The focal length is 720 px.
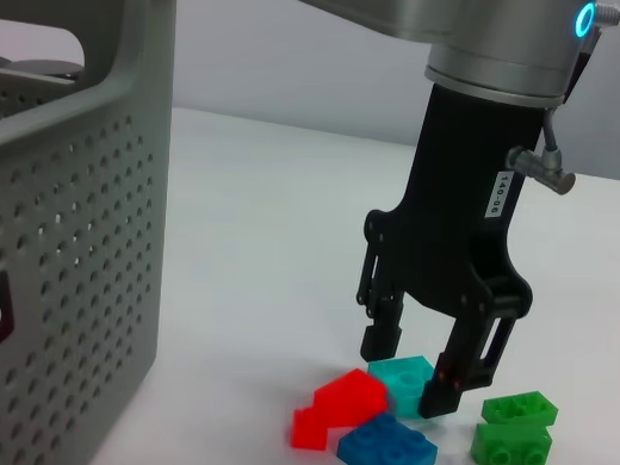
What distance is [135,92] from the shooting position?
0.881ft

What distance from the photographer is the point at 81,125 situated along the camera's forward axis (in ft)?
0.763

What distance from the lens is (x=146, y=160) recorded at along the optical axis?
29.2 cm

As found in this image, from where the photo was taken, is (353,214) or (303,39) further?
(303,39)

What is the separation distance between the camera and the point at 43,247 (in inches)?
8.80

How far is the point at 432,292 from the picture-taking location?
31.4 centimetres

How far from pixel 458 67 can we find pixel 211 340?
0.206 meters

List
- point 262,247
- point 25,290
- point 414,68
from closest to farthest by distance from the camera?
point 25,290
point 262,247
point 414,68

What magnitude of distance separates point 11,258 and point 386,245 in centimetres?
17.5

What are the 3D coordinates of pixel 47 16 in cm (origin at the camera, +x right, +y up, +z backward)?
(-12.7, 10.5, -34.8)

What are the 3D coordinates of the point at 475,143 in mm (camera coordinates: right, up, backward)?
(63, 34, -282)

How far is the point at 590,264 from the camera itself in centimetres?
54.3

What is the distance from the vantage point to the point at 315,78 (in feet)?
2.696

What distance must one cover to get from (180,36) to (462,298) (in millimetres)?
619

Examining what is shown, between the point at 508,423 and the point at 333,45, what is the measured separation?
21.94 inches

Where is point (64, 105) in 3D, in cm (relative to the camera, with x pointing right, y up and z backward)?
(-7.3, 3.8, -21.4)

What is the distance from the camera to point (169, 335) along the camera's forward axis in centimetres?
39.9

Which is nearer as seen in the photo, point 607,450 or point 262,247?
point 607,450

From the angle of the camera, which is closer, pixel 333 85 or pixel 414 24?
pixel 414 24

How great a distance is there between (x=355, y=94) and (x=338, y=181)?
0.196 m

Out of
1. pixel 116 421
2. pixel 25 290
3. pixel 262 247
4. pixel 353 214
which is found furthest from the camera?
pixel 353 214

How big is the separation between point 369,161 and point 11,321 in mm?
544

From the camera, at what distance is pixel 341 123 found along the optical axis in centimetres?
83.7
